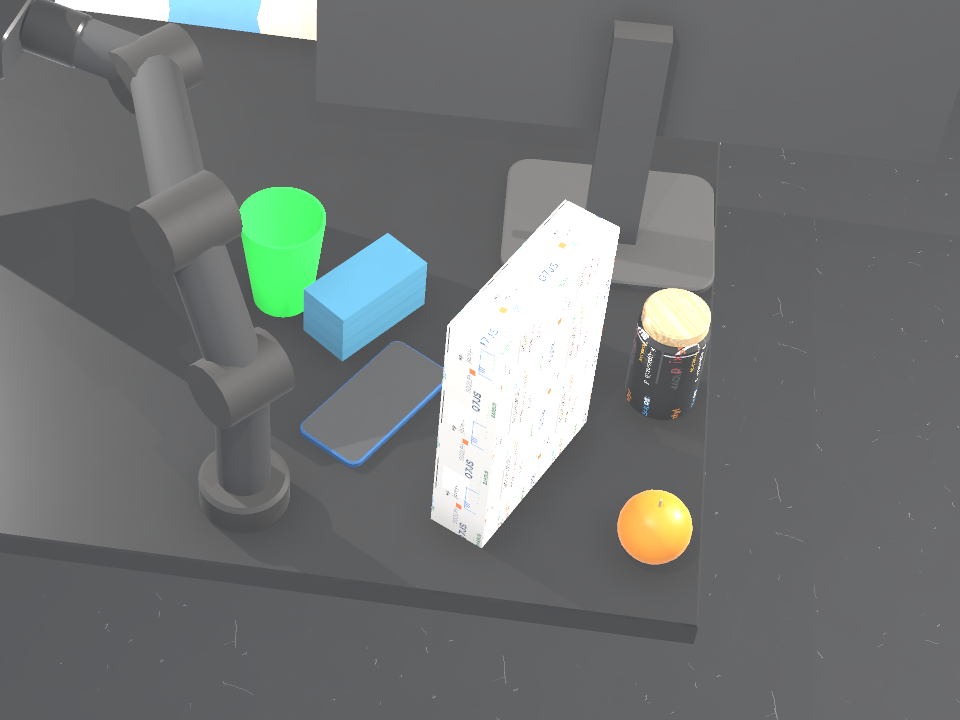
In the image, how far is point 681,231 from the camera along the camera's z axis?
6.779 feet

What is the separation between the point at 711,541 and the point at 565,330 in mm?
1000

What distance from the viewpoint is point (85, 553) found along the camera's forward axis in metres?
1.778

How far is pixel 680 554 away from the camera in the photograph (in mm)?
1784

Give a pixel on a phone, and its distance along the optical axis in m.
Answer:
(373,404), 1.888 m

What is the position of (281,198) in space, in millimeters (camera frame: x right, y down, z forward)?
(-193, -157, 1932)

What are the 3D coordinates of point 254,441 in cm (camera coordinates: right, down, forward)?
(-19.6, 7.1, 172.0)

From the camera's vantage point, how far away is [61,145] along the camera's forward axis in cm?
210.0

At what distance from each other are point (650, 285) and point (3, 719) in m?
0.980

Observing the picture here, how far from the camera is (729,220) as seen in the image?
3.038m

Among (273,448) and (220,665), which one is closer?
(273,448)

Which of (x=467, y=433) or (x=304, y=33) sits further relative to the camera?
(x=304, y=33)

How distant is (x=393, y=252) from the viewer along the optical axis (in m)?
1.949

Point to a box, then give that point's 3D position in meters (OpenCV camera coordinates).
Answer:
[521,371], at (0.035, 0.010, 1.652)

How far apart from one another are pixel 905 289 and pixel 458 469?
1.409 metres

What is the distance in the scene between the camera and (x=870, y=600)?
259.4cm

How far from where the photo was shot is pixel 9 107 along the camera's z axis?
2.132m

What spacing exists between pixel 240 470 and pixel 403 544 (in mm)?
165

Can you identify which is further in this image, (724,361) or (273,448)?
(724,361)
